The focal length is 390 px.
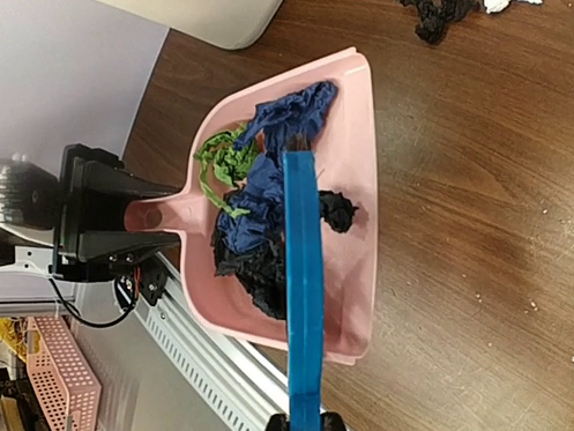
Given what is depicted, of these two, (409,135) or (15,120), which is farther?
(15,120)

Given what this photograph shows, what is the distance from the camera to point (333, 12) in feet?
1.355

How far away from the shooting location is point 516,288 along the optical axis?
0.907 ft

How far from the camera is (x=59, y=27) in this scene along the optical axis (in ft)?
1.730

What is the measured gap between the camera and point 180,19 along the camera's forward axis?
402 mm

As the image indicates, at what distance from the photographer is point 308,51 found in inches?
16.98

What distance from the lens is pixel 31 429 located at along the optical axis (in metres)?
2.183

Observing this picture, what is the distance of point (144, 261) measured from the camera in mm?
584

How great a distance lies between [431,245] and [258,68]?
31.1 centimetres

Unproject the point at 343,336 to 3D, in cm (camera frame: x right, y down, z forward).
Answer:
(2.4, 5.3, 16.4)

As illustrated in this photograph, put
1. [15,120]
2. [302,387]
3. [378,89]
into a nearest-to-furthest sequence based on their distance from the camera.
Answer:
1. [302,387]
2. [378,89]
3. [15,120]

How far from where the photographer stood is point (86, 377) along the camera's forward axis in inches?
27.15

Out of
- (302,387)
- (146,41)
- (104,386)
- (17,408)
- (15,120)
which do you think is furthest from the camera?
(17,408)

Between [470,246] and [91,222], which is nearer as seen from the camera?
[91,222]

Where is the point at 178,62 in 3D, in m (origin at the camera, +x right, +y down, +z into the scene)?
(-0.180, -0.252, 0.600)

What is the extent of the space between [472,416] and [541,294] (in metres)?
0.122

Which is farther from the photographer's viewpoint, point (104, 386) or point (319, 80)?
point (104, 386)

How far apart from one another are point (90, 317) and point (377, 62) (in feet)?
2.367

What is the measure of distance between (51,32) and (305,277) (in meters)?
0.674

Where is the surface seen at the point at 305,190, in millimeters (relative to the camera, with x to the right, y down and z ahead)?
(4, -6, 92)

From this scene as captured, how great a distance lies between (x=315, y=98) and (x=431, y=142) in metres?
0.182

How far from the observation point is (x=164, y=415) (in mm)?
552

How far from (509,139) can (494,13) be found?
126 mm
